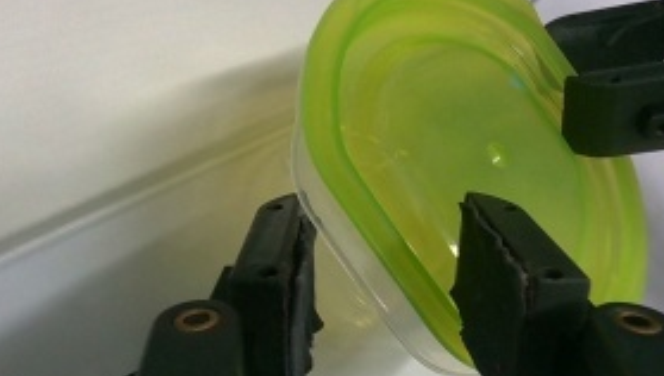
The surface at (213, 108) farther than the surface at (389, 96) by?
It's 3.6 cm deeper.
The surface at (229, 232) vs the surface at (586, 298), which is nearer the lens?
The surface at (586, 298) is in front.
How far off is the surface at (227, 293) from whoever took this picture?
Estimated at 7.7 cm.
